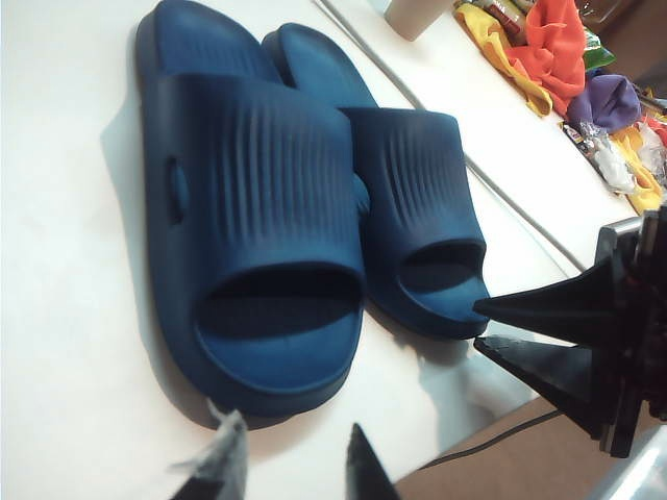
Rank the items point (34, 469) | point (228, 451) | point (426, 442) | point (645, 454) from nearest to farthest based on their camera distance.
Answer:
point (228, 451) < point (34, 469) < point (426, 442) < point (645, 454)

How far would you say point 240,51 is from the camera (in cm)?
31.2

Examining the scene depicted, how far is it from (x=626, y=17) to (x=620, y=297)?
1.227 m

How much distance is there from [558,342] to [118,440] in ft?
1.081

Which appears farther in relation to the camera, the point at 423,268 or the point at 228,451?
the point at 423,268

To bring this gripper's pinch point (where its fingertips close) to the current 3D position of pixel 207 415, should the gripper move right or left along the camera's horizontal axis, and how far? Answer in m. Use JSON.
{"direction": "left", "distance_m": 0.047}

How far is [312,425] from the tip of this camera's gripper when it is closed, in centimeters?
13.9

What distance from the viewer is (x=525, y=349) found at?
0.298 meters

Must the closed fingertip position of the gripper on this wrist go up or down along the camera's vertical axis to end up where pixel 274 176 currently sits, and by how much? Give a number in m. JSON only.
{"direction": "up", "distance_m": 0.072}

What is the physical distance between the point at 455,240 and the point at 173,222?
0.173 meters

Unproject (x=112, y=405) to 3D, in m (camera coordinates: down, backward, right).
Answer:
(0.059, -0.181, -0.087)

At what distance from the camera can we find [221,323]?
0.666 ft

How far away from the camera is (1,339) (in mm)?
171

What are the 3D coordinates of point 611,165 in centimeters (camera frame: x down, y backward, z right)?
(-14.9, -81.9, 46.2)

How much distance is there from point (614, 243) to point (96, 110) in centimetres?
31.9

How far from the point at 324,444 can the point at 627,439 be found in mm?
179

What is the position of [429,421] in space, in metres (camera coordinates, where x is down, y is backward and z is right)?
(0.098, -0.273, 0.050)

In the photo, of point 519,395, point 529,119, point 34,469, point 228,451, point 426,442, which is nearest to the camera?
point 228,451

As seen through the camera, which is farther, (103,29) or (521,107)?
(521,107)

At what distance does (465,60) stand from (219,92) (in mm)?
601

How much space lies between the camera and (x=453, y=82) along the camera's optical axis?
0.637 meters

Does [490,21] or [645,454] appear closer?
[645,454]

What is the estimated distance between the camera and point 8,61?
23.7 centimetres

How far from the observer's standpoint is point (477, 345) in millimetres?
307

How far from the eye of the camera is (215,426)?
199mm

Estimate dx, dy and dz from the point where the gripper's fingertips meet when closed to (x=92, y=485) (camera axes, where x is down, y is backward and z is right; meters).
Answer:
(0.043, -0.068, -0.077)

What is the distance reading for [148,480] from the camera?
0.572 feet
